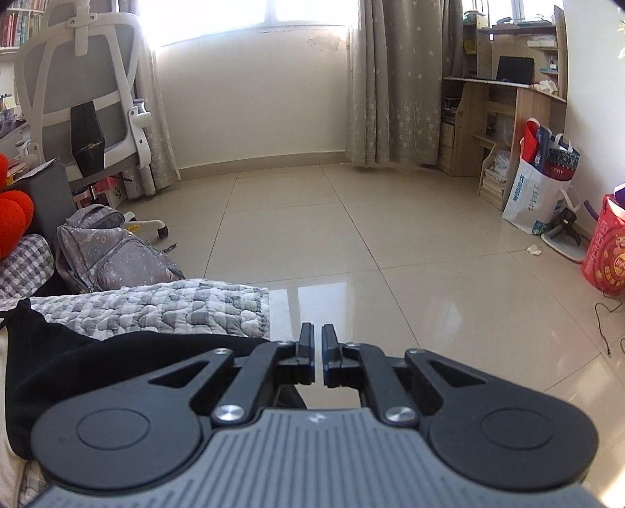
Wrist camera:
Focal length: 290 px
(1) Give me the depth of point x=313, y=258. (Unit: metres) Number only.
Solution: 1.044
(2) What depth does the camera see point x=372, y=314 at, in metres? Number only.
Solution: 0.791
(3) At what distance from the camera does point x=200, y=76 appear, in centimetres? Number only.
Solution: 161.2
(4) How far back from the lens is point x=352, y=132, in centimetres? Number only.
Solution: 177.3
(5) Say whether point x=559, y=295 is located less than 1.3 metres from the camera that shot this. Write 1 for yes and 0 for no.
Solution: 1
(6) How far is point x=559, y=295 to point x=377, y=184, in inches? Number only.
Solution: 47.5
